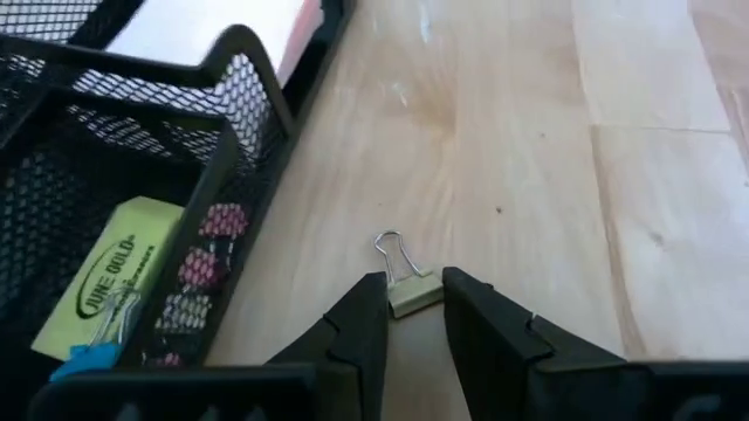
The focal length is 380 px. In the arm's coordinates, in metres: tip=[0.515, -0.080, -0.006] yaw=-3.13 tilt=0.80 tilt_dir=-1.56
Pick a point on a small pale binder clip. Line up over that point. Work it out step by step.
Small pale binder clip: at (412, 291)
Going straight down, the gripper lands at: (412, 281)
Error right in the picture ≈ 0.000 m
Error up in the picture ≈ -0.004 m
Picture right, in the arm's axes = (cos(yaw), sin(yaw)) = (cos(-3.13), sin(-3.13)) = (-1.000, -0.012)
Picture up, in the arm's axes = (-sin(yaw), cos(yaw)) = (0.012, -1.000)
Move = error right * picture right + error up * picture up = 0.000 * (-1.000, -0.012) + (-0.004) * (0.012, -1.000) = (0.000, 0.004) m
New position = tip + move = (0.515, -0.080) + (0.000, 0.004) = (0.515, -0.076) m
Length of the move = sqrt(0.000^2 + 0.004^2) = 0.004 m
Lined up already (within 0.02 m)? 0.004 < 0.02, so yes
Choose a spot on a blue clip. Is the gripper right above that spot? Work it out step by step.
Blue clip: at (95, 349)
Going straight down, the gripper lands at: (412, 281)
Error right in the picture ≈ -0.080 m
Error up in the picture ≈ -0.020 m
Picture right, in the arm's axes = (cos(yaw), sin(yaw)) = (cos(-3.13), sin(-3.13)) = (-1.000, -0.012)
Picture up, in the arm's axes = (-sin(yaw), cos(yaw)) = (0.012, -1.000)
Move = error right * picture right + error up * picture up = -0.080 * (-1.000, -0.012) + (-0.020) * (0.012, -1.000) = (0.080, 0.021) m
New position = tip + move = (0.515, -0.080) + (0.080, 0.021) = (0.595, -0.059) m
Length of the move = sqrt(0.080^2 + 0.021^2) = 0.083 m
Lined up (within 0.02 m)? 0.083 >= 0.02, so no
